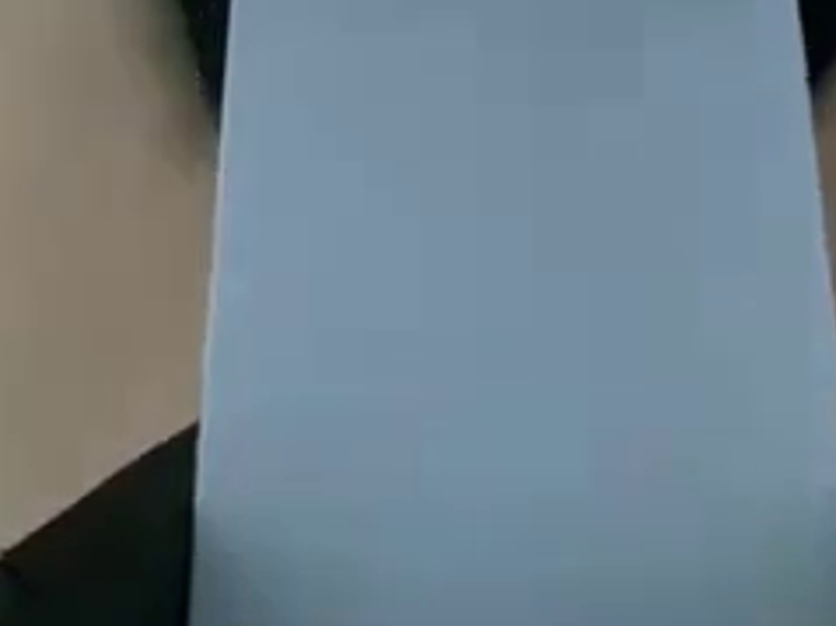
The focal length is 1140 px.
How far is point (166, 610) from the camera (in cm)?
7.7
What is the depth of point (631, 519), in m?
0.079
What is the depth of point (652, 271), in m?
0.085
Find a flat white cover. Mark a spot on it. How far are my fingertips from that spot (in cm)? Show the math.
Where the fingertips would meet: at (524, 482), depth ≈ 10.9 cm
Flat white cover: at (526, 323), depth ≈ 8.3 cm
Ahead = object depth - fingertip depth = 8.3 - 10.9 = -2.6 cm
Right of the fingertips ≈ -0.2 cm
Down from the fingertips ≈ -1.6 cm
Straight-line distance = sqrt(ahead^2 + right^2 + down^2) = sqrt((-2.6)^2 + (-0.2)^2 + (-1.6)^2) = 3.1 cm
